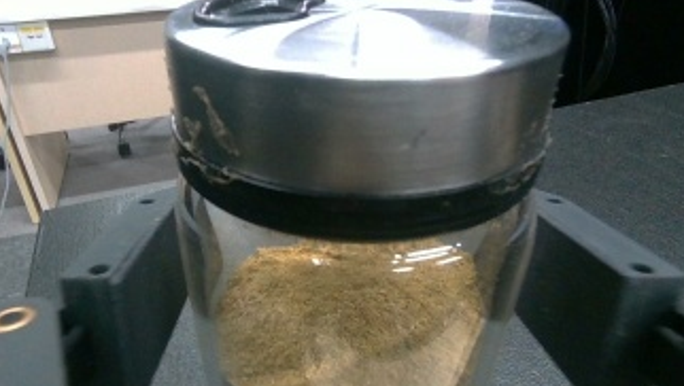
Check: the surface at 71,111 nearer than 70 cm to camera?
no
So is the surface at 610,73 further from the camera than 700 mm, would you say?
yes
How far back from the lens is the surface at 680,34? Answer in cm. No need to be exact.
124 cm
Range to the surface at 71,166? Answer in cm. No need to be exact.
176 cm
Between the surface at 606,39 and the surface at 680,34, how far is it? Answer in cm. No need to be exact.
17 cm
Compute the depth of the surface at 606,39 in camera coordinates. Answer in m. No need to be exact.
1.35 m
